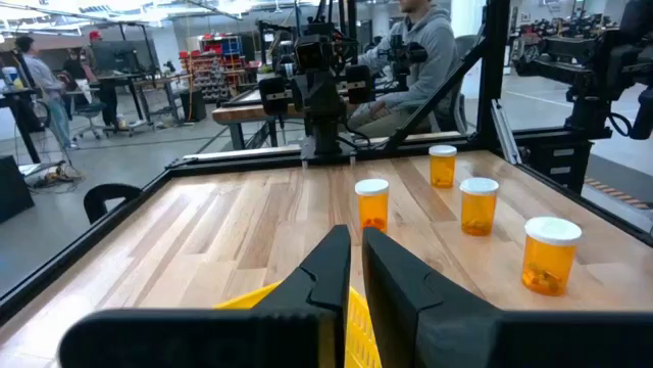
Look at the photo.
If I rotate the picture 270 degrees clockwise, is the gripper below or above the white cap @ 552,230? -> below
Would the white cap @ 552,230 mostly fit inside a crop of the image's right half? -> yes
